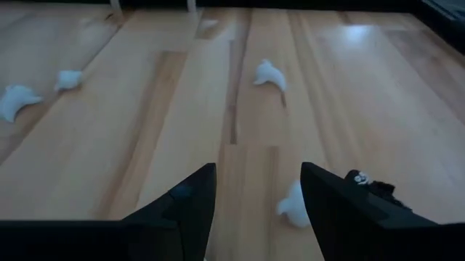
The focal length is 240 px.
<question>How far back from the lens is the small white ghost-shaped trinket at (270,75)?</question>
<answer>approx. 21.5 cm</answer>
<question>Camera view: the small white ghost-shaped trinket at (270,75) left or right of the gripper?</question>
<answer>right</answer>
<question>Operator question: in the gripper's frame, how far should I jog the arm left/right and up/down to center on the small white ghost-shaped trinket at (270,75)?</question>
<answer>right 2.2 cm; up 2.8 cm</answer>
